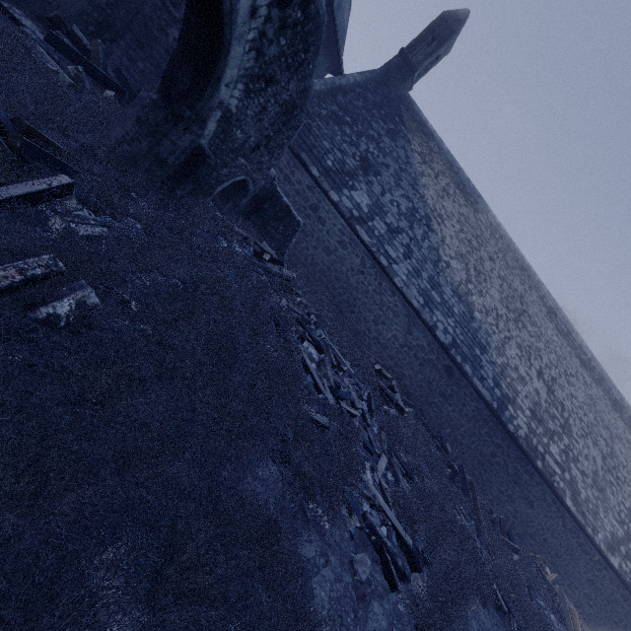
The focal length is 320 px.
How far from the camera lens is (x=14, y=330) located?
8.31ft

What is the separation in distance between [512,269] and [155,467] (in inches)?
729

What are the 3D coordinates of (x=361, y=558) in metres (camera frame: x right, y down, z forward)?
(0.63, 3.36, 4.36)

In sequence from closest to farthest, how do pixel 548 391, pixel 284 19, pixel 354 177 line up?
pixel 284 19 < pixel 354 177 < pixel 548 391

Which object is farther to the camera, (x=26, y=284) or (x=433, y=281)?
(x=433, y=281)

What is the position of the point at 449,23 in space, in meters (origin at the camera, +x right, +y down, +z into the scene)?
(6.28, -13.73, 14.82)

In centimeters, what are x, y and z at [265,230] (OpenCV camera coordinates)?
(-157, -270, 998)

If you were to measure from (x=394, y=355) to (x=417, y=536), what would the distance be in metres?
7.48

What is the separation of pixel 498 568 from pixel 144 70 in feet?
52.5

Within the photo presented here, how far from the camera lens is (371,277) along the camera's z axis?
486 inches

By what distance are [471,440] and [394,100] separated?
16208mm

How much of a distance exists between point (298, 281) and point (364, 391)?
4076mm

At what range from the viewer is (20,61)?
4.84 meters

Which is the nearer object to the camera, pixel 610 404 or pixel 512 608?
pixel 512 608

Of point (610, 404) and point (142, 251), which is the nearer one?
point (142, 251)

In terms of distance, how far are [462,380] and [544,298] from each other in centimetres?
887

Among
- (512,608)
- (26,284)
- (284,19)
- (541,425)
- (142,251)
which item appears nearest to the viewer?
(26,284)

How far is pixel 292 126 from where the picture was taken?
7488 millimetres

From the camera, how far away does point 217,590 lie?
8.01 feet

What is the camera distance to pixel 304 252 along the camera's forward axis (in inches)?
492

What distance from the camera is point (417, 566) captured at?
536 centimetres

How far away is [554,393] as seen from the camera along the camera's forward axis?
49.3 feet

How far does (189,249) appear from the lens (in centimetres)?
557
